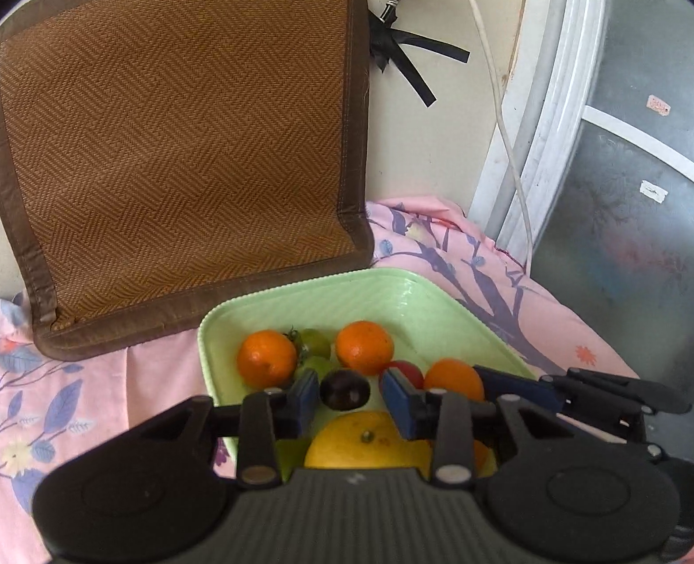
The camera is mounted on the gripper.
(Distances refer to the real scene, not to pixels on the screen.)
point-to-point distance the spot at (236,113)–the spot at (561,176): 43.1 centimeters
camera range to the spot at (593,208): 36.3 centimeters
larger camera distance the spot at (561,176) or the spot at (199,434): The spot at (561,176)
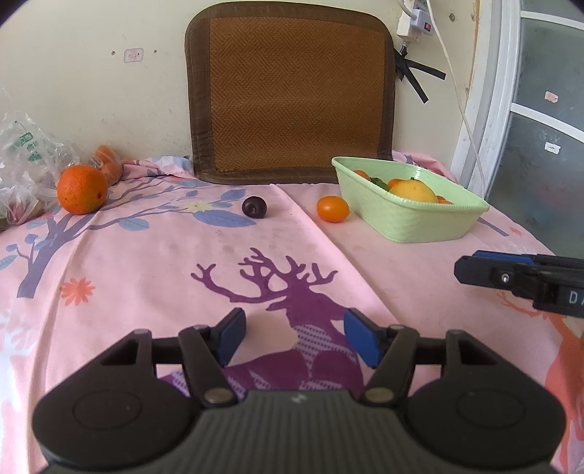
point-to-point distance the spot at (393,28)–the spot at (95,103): 58.2 centimeters
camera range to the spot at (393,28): 39.1 centimeters
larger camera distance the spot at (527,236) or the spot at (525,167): The spot at (525,167)
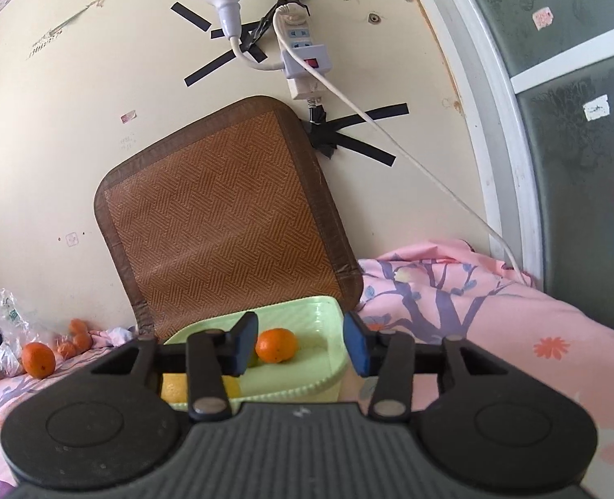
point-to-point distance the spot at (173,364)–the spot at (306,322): 23.2 centimeters
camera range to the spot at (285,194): 43.4 centimeters
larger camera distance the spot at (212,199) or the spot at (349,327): The spot at (212,199)
